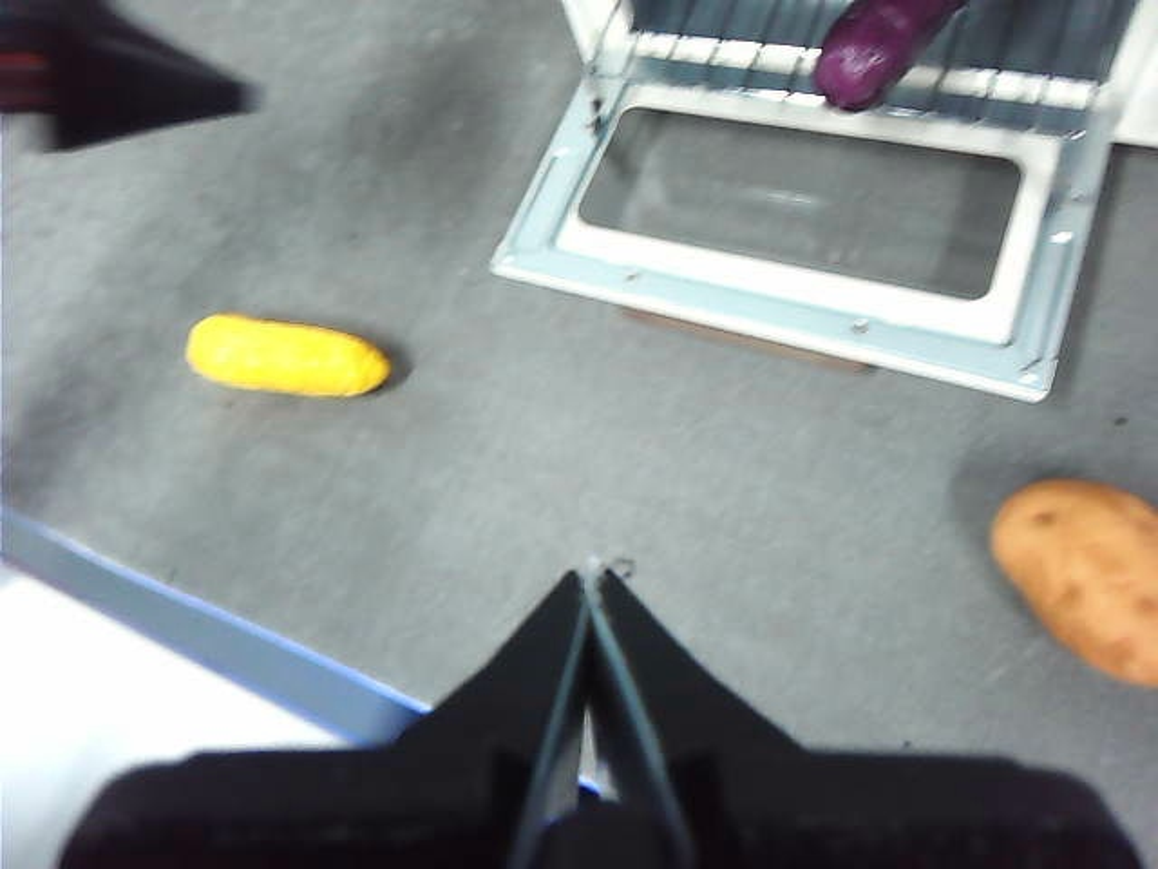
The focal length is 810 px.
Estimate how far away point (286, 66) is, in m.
0.63
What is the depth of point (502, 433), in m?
0.48
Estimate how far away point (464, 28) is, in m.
0.60
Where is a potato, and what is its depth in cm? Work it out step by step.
Location: (1084, 576)
Edges: (1073, 478), (1073, 652)
Apparent span = 652 − 478 = 174 px
Physical span ≈ 7.3 cm
Depth = focal length × physical span ÷ apparent span = 810 × 7.3 ÷ 174 = 34.0 cm
